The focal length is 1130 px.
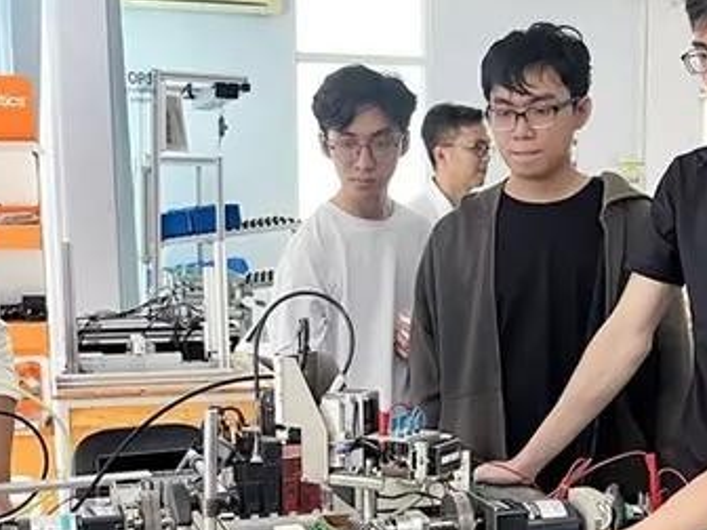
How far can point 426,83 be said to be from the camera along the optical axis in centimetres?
773

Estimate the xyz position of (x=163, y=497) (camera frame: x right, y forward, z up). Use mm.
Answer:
(-251, 1515, -309)

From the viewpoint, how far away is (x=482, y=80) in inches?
95.2

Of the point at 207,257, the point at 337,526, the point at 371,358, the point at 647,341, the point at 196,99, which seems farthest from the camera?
the point at 207,257

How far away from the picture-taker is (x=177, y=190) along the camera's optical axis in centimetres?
698

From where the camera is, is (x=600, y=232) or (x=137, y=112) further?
(x=137, y=112)

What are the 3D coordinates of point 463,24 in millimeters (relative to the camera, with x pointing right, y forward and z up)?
(755, 7739, 1622)

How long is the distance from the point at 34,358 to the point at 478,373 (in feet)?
6.71

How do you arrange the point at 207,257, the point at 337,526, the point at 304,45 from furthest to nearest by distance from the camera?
the point at 304,45 → the point at 207,257 → the point at 337,526

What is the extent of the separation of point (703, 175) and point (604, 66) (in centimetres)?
628

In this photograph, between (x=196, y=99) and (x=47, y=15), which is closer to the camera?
(x=196, y=99)

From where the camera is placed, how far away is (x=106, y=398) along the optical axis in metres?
3.39

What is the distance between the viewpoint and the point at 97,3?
216 inches

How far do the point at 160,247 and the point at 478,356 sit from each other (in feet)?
7.73

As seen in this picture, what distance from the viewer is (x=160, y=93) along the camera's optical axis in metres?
3.71

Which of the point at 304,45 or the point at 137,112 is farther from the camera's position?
the point at 304,45

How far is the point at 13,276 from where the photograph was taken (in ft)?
14.6

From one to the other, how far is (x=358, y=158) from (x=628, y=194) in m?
0.73

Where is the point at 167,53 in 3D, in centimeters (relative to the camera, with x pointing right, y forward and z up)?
(-113, 720, 129)

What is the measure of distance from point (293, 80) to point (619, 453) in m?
5.55

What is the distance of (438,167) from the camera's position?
3698mm

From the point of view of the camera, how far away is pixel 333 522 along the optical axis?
5.15ft

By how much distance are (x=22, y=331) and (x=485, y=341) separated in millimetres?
2395
